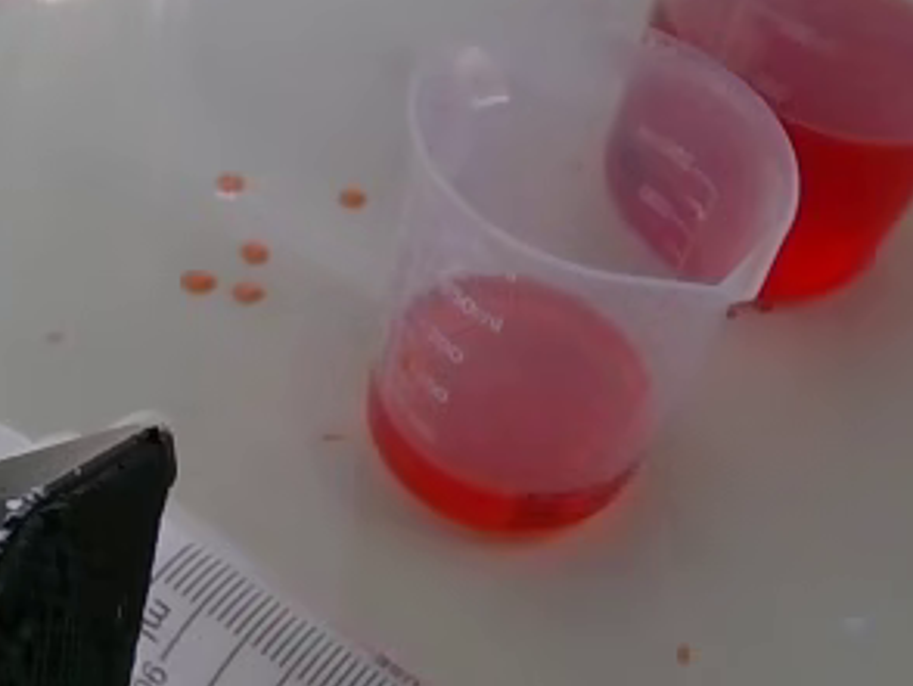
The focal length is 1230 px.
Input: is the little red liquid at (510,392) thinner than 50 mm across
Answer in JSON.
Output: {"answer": false}
